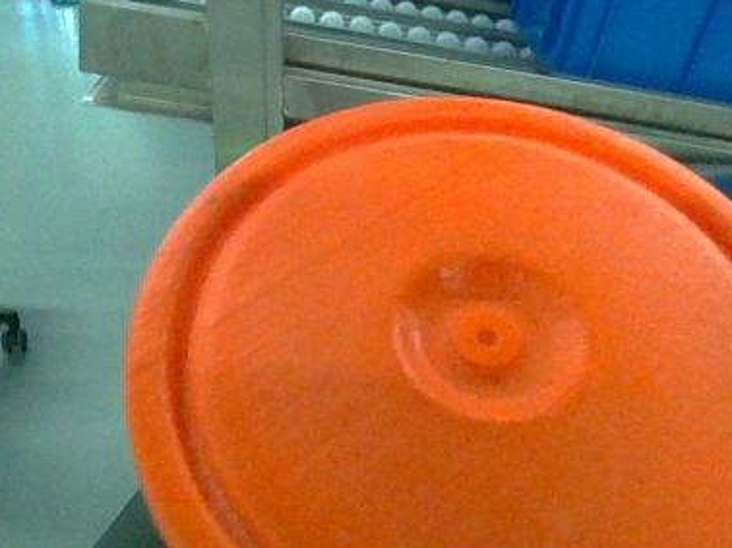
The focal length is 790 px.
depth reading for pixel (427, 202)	7 centimetres
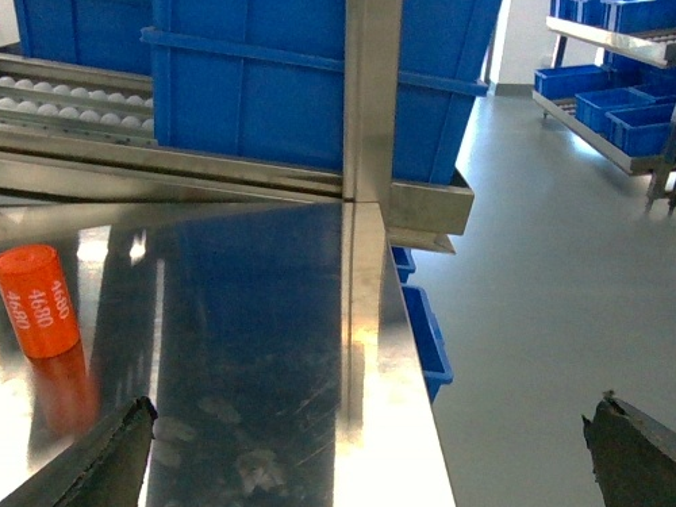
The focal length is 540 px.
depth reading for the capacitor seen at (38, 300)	41 centimetres
